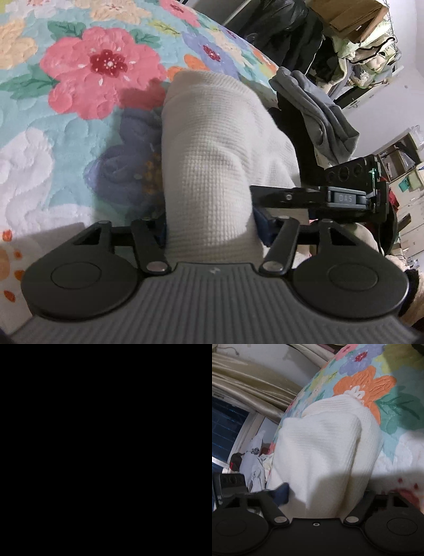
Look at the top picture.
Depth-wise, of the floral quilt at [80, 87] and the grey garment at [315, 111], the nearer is the floral quilt.
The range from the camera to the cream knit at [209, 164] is 12.3 cm.
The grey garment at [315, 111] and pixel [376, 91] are 303.3 cm apart.
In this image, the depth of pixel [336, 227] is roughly 8.2 cm.
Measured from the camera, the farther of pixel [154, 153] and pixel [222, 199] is pixel [154, 153].
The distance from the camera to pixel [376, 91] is 210.3 cm.
